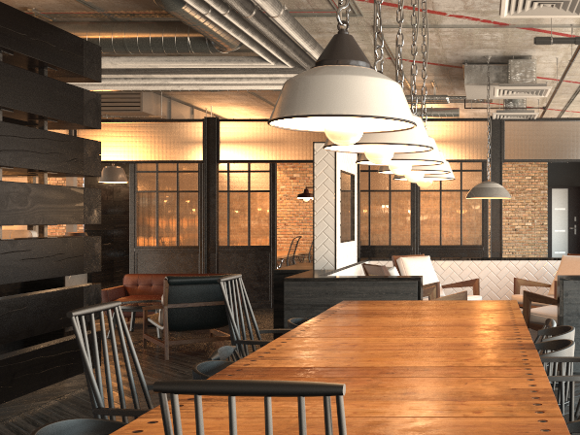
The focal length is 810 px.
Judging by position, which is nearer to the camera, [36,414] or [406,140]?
[406,140]

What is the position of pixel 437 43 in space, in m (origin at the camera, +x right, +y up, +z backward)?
(1.46, 1.75, -8.01)

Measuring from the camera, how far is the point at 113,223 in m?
18.5

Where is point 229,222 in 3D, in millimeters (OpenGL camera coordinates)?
(-844, -83, -12792)

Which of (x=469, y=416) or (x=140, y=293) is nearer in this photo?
(x=469, y=416)

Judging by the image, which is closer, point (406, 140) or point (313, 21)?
point (406, 140)

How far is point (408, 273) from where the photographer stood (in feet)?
30.6

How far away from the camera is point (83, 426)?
8.71ft

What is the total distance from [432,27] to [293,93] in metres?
5.73

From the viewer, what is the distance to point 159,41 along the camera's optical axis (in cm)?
724

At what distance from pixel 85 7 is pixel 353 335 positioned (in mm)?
4651

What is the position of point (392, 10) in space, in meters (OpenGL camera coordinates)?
(0.86, 1.75, -6.83)

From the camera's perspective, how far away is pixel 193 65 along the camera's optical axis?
7.77 m

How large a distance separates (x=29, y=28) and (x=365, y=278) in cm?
312

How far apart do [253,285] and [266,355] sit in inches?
371

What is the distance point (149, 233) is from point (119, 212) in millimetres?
5978

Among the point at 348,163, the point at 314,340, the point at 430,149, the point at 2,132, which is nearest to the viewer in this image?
the point at 430,149

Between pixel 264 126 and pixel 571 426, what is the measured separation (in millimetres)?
9507

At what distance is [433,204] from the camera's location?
12.1 meters

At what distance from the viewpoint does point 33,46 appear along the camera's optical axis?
20.3 feet

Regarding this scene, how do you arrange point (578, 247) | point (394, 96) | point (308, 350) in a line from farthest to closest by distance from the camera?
point (578, 247), point (308, 350), point (394, 96)

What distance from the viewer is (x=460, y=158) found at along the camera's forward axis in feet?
35.9

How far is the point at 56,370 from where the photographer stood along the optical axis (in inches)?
255
